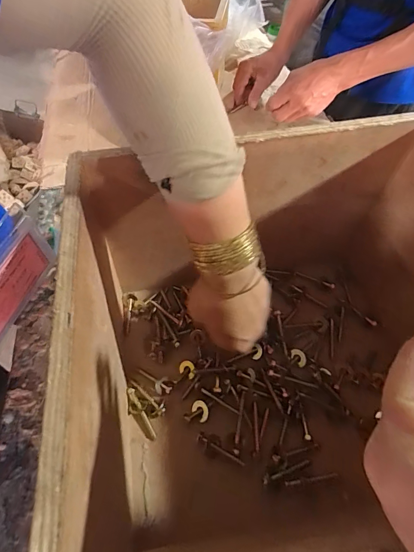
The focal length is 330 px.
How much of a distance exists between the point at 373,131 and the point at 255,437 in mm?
304

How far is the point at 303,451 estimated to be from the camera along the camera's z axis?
0.36m

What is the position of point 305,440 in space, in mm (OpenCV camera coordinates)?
(90, 146, 370)

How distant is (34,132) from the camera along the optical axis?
5.373ft

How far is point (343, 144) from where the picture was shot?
0.29 meters

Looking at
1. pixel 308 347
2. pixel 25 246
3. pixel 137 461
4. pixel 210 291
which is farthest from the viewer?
pixel 308 347

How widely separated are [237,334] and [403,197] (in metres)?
0.22

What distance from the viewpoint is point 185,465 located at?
354 mm

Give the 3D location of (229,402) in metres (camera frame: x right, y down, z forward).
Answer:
(0.019, 0.119, 0.379)

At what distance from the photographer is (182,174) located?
20.4 centimetres

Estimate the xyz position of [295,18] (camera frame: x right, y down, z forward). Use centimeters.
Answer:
(18.6, -54.4, 61.4)

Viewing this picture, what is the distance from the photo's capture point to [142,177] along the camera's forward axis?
0.896 ft

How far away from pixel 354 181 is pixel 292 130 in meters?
0.12

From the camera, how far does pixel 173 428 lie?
37.0cm

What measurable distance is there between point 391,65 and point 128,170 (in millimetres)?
513

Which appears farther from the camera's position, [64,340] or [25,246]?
[25,246]

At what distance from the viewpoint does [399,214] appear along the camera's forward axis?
1.171ft

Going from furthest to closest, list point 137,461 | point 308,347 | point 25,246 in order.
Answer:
point 308,347 > point 137,461 > point 25,246

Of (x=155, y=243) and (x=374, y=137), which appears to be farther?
(x=155, y=243)

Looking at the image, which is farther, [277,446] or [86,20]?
[277,446]

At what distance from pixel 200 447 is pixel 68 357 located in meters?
0.23

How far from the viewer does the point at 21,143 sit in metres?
1.65

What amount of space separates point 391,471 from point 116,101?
20.4 centimetres
